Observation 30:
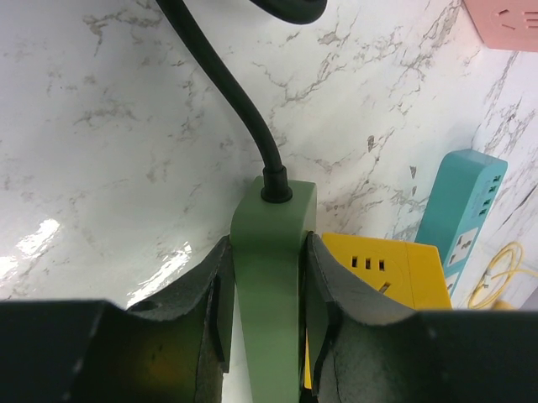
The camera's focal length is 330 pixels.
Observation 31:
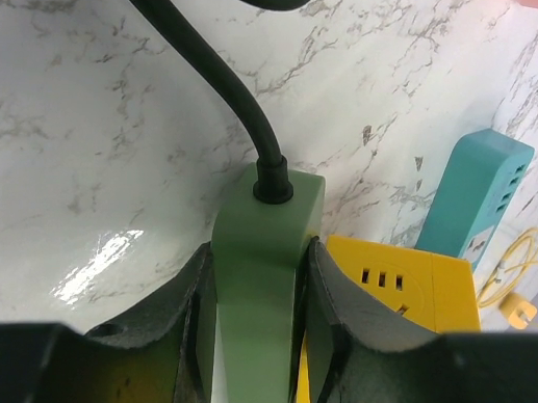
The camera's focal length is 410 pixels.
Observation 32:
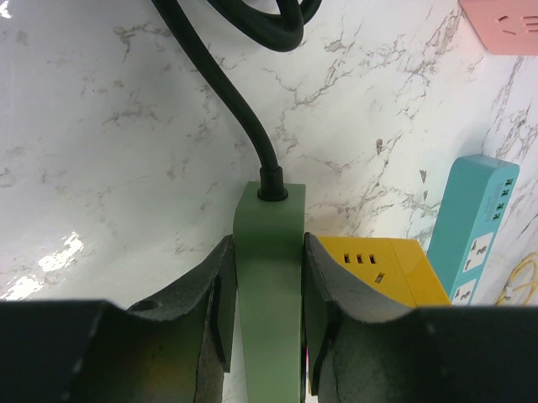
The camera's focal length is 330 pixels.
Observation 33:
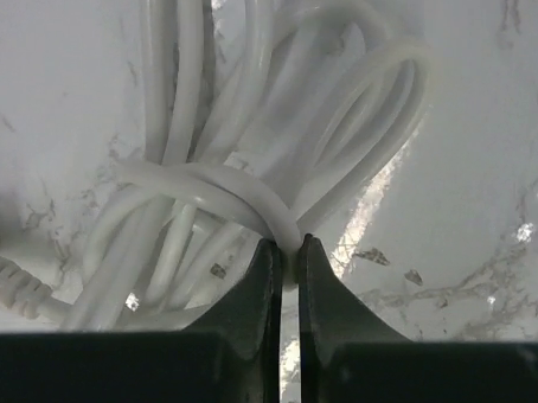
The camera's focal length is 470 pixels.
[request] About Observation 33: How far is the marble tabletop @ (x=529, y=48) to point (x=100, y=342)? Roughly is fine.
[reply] ~0.16 meters
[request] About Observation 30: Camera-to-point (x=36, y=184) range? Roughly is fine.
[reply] ~0.11 meters
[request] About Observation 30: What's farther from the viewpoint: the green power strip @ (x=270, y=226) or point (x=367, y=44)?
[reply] point (x=367, y=44)
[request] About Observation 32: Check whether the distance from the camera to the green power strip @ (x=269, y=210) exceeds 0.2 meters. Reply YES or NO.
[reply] NO
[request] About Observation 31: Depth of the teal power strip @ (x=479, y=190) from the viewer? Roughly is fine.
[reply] ~0.25 meters
